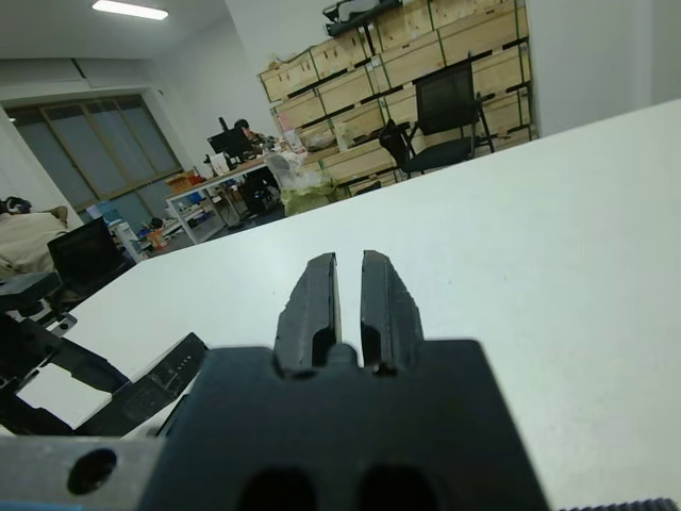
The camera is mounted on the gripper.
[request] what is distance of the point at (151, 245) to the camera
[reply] The point at (151, 245) sits about 380 cm away.
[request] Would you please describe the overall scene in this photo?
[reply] A dark two-fingered gripper extends over a large white surface in a room with white walls, and the view is tilted. Beyond the surface are black chairs, a cluttered desk with a monitor, and people in the background. Large crates are stacked against the far wall, and a wide window is on the left.
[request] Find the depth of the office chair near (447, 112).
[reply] Somewhere near 217 cm.
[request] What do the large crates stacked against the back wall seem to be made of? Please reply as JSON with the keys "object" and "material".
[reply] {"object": "crates", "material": "wood"}
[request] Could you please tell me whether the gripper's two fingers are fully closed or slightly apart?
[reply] Slightly apart
